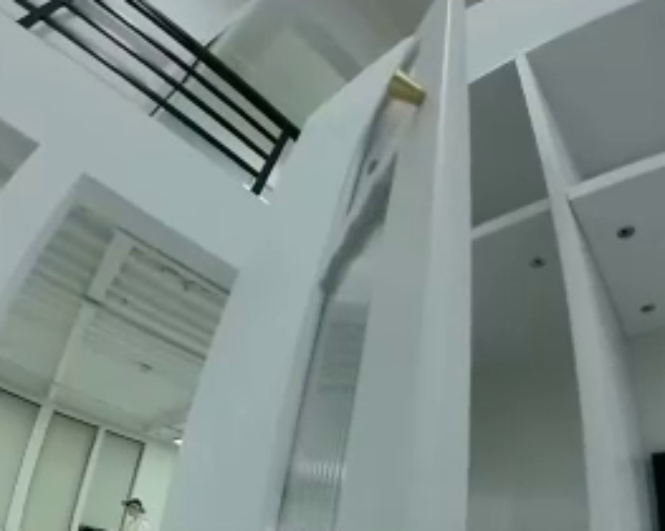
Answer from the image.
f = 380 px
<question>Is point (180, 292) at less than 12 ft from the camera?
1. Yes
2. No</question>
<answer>1</answer>
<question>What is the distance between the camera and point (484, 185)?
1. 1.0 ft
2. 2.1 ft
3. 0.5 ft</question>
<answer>2</answer>
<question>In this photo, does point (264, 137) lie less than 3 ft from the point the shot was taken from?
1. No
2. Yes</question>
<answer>1</answer>
